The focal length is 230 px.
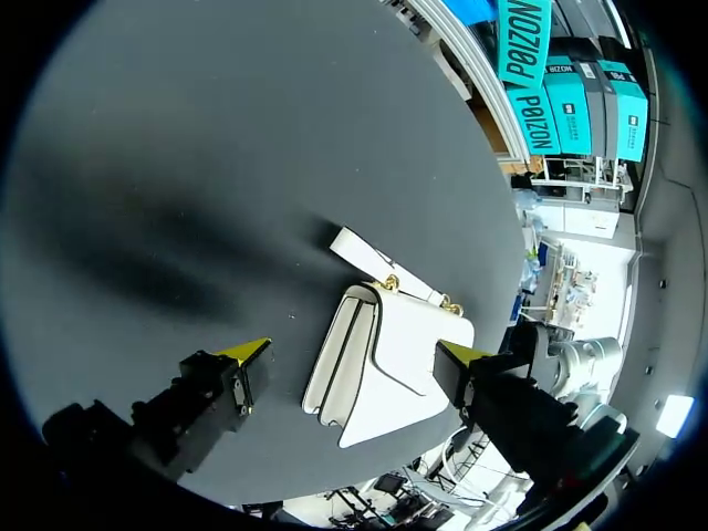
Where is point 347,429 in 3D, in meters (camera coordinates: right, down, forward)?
(-0.004, 0.129, 0.149)

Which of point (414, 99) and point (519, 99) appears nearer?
point (414, 99)

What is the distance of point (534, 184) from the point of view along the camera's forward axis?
2.668 meters

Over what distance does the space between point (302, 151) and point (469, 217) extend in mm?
280

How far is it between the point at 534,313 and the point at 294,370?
4718mm

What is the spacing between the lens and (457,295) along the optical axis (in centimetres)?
33.7

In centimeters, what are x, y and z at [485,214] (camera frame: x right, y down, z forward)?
(24.0, -9.1, 37.2)

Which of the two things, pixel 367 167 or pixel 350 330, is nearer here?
pixel 350 330

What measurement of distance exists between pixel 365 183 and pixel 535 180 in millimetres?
3863

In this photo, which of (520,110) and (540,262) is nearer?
(520,110)

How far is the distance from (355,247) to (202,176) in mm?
114

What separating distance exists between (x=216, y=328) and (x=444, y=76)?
441mm

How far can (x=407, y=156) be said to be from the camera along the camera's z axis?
0.754 feet

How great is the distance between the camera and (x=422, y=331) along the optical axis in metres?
0.196

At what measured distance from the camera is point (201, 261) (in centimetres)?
13.0

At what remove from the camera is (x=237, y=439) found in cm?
15.3

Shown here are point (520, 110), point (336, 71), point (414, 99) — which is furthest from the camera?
point (520, 110)

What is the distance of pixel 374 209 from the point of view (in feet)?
0.694

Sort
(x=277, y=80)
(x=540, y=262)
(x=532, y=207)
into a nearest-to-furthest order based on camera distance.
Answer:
1. (x=277, y=80)
2. (x=532, y=207)
3. (x=540, y=262)

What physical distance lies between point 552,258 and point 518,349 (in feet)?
15.576

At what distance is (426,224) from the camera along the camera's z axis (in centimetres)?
26.3

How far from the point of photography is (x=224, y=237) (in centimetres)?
13.8

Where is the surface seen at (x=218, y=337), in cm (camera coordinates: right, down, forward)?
(-9.7, 5.3, 14.2)
